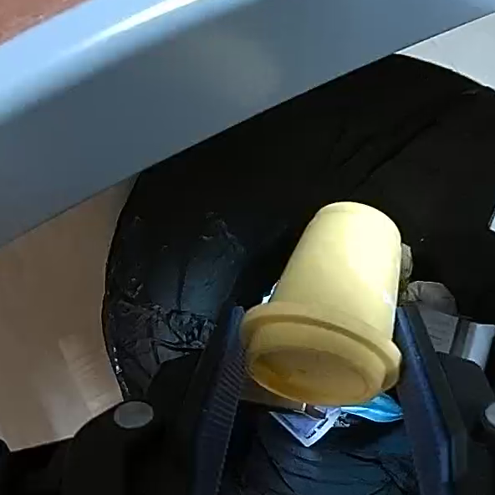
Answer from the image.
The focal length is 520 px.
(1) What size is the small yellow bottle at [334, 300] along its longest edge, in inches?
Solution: About 1.9 in, I think.
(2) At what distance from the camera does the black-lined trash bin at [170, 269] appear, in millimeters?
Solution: 241 mm from the camera.
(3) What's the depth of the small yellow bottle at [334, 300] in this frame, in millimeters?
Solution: It's about 104 mm away.
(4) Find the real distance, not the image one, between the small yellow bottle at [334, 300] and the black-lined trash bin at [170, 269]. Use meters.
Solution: roughly 0.157 m
